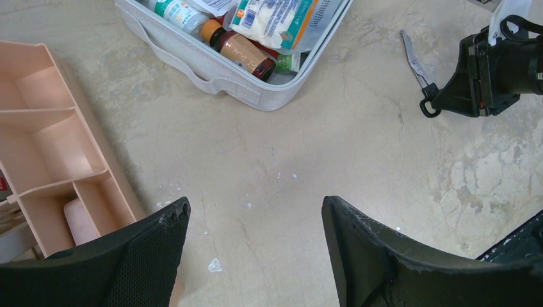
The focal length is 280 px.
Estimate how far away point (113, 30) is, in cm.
36.2
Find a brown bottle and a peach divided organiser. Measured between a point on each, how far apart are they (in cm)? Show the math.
Brown bottle: pixel (228, 43), depth ≈ 33.1 cm
Peach divided organiser: pixel (59, 164), depth ≈ 30.2 cm
Offset across the image ≈ 23.5 cm
Depth offset = 33.1 − 30.2 = 2.9 cm
Straight-line distance = √(offset across the image² + depth offset²) = √(23.5² + 2.9²) = 23.7 cm
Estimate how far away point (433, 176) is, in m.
0.41
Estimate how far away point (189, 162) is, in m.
0.35
